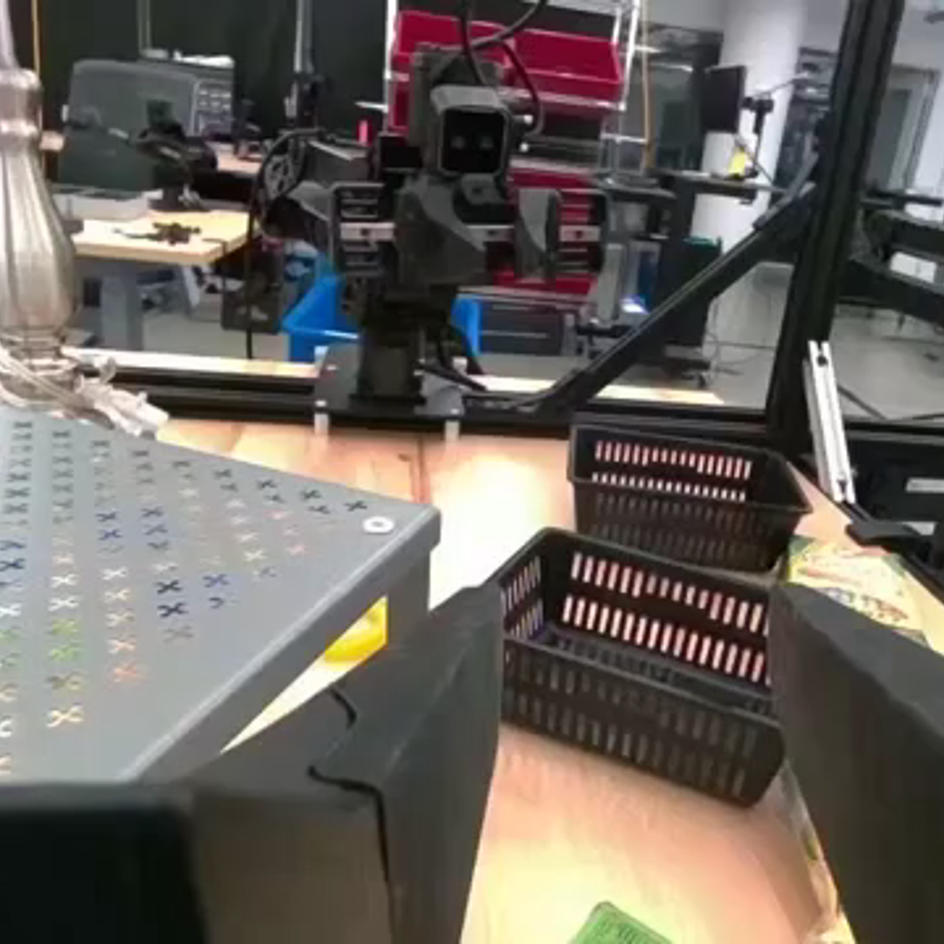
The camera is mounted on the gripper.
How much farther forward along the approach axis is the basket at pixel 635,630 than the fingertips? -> About 0.296 meters, forward only.
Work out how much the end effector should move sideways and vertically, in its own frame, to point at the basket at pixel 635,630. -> It's 0.027 meters right and 0.171 meters down in the gripper's frame.
